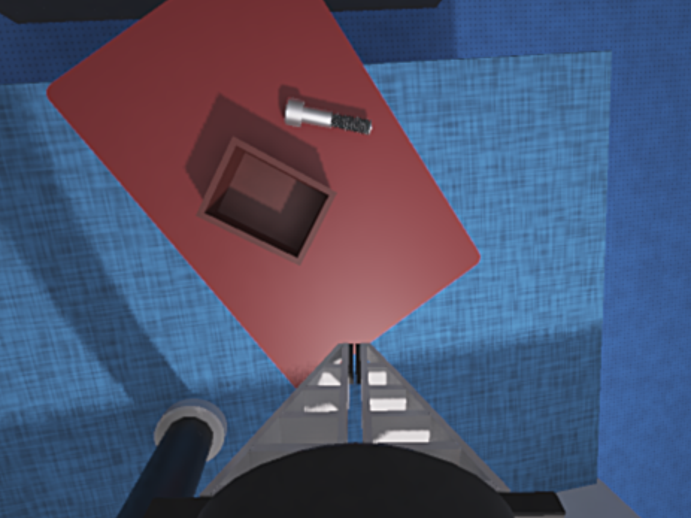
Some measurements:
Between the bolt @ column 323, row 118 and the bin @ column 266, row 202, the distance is 12.5 centimeters.
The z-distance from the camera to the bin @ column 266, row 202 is 48.3 centimeters.
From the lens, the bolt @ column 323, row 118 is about 45.4 centimeters away.
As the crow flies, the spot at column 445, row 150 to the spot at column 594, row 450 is 56.5 centimeters.
